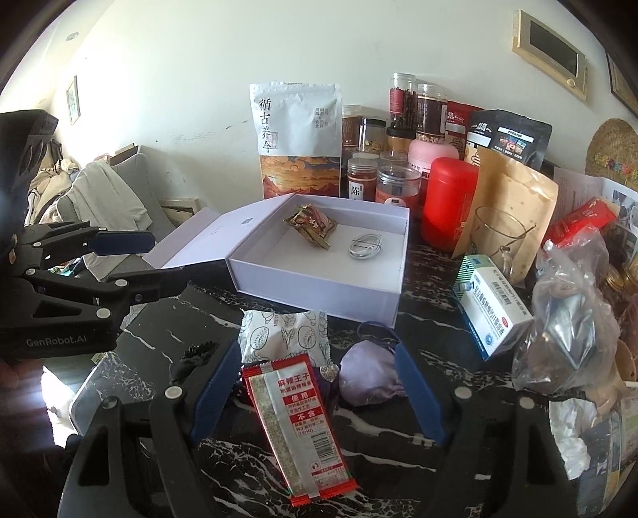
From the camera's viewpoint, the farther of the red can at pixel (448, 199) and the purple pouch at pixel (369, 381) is the red can.
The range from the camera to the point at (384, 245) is 0.412 meters.
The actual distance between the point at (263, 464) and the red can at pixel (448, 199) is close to 0.429 meters.
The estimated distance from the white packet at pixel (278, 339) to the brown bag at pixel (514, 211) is 0.379 meters.
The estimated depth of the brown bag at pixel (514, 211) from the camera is 0.276 meters.
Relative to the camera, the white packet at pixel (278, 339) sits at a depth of 0.232 meters.
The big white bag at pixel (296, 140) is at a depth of 0.409 meters.
